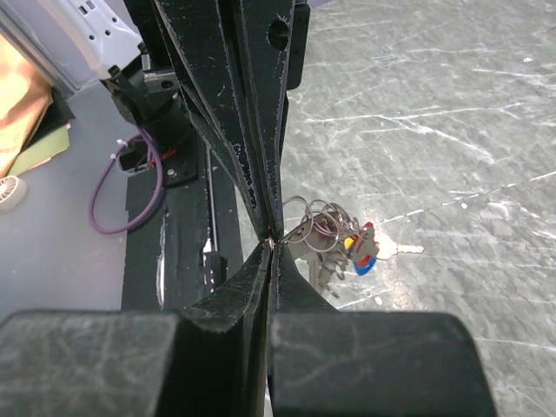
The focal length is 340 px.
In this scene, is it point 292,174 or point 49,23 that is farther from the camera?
point 49,23

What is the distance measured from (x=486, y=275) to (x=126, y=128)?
1.919 ft

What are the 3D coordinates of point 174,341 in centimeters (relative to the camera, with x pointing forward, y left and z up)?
(3.3, 1.1, -1.3)

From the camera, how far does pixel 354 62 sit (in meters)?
0.549

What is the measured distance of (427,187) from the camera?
395 millimetres

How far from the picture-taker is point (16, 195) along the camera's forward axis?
558mm

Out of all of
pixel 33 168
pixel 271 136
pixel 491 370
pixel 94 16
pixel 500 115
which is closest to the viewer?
pixel 271 136

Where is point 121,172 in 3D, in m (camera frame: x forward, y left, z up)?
(0.538, 0.258, 0.054)

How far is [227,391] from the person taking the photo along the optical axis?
2.21 inches

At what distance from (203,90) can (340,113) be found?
403mm

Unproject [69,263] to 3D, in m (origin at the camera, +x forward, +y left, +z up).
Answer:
(0.463, 0.294, -0.078)

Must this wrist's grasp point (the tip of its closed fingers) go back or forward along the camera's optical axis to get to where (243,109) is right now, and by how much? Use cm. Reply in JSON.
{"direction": "back", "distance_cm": 2.4}

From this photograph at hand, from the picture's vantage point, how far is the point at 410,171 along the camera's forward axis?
412 millimetres

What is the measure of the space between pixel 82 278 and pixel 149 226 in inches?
4.27

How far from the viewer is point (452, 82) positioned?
0.474m

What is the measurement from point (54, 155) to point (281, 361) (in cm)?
72.0

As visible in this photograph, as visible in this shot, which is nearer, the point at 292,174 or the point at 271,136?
the point at 271,136

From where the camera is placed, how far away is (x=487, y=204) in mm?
365

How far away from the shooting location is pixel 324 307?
7.9 cm

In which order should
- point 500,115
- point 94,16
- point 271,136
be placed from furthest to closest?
point 500,115 → point 94,16 → point 271,136

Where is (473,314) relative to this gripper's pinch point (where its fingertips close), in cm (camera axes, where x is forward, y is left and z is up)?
(16.3, -17.9, -8.0)

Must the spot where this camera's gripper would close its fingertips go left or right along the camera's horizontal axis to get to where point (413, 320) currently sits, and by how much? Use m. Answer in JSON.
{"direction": "right", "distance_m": 0.018}

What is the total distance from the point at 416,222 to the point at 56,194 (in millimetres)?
549

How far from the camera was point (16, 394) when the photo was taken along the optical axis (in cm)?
3.0

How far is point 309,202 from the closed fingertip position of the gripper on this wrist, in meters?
0.278

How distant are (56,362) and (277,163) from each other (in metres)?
0.111

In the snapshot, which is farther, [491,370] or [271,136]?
[491,370]
